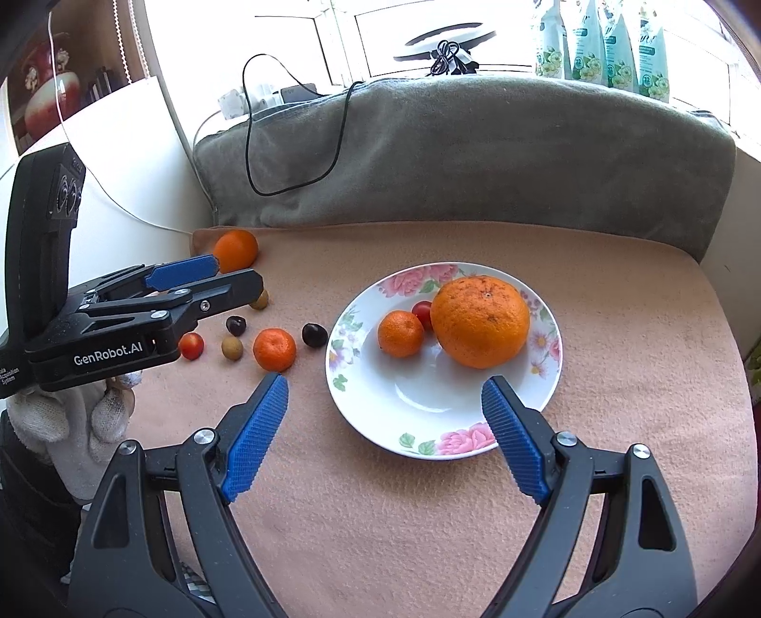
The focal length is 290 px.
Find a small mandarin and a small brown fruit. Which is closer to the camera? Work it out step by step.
Small mandarin: pixel (401, 333), depth ≈ 22.2 cm
Small brown fruit: pixel (232, 348), depth ≈ 27.5 cm
Comparison: 22.2 < 27.5
Closer to the camera: small mandarin
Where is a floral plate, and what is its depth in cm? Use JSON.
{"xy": [419, 428], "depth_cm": 17.8}
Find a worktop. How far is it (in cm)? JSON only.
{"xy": [428, 523], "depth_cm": 14.0}
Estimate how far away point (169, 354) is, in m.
0.09
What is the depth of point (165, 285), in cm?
16.6
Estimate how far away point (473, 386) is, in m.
0.20
